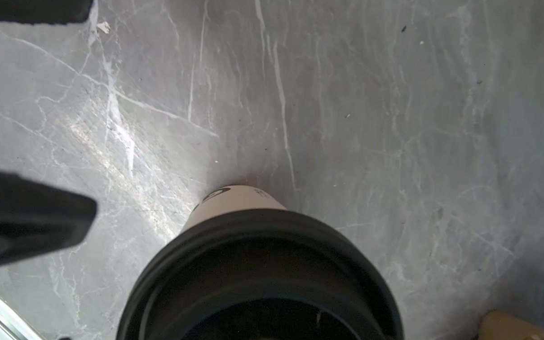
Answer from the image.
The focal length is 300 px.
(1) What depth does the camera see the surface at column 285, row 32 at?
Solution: 18.0 centimeters
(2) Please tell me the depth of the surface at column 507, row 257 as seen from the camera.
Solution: 21.9 centimeters
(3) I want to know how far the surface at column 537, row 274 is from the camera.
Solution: 22.3 centimeters
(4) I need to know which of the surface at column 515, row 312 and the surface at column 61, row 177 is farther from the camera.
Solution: the surface at column 515, row 312
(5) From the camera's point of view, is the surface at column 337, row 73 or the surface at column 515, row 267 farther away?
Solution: the surface at column 515, row 267
